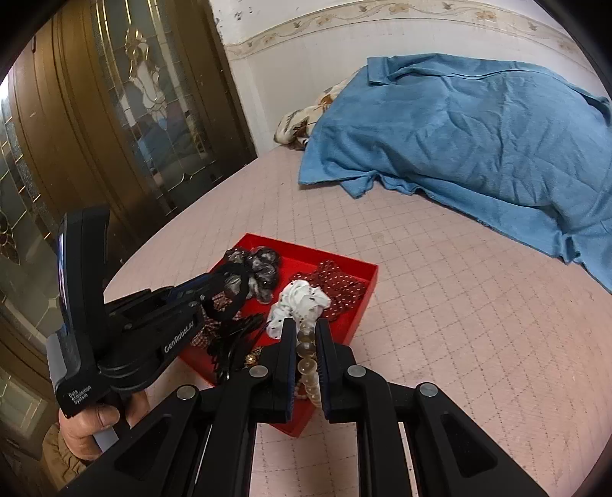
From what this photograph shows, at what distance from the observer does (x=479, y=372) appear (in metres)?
0.201

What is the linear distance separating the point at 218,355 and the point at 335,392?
8.82 inches

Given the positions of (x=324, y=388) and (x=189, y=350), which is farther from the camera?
(x=189, y=350)

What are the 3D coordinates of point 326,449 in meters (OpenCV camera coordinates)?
(0.025, 0.191, 0.185)

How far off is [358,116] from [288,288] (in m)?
0.522

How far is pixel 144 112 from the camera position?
644mm

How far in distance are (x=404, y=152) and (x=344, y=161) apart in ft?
0.525

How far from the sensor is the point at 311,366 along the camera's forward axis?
4.54 inches

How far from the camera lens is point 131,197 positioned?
29.24 inches

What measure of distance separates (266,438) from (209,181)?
1095 millimetres

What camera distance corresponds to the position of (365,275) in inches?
12.93

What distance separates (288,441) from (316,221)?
384 millimetres

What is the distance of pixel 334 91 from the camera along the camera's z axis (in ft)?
2.035

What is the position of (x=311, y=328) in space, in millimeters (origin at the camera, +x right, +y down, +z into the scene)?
(5, 35, 125)

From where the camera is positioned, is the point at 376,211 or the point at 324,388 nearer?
the point at 324,388

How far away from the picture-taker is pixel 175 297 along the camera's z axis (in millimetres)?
182

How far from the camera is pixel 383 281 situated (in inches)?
12.95

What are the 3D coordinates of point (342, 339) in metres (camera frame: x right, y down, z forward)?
(0.049, 0.093, 0.273)

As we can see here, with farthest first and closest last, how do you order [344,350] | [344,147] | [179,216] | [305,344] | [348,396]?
1. [179,216]
2. [344,147]
3. [305,344]
4. [344,350]
5. [348,396]

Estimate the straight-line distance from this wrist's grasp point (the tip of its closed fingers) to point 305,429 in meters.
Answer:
0.160

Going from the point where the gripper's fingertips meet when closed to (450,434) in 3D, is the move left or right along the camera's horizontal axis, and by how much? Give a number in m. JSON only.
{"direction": "right", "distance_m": 0.041}

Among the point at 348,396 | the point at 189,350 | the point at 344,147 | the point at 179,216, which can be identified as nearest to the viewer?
the point at 348,396

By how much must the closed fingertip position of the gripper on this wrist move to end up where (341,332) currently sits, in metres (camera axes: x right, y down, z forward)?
(0.048, 0.048, 0.151)

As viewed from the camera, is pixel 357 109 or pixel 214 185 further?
pixel 214 185

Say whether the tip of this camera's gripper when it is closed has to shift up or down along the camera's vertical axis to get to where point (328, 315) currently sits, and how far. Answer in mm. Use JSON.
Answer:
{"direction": "down", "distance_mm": 26}

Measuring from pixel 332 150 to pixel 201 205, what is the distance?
40.5cm

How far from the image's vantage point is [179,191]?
0.924m
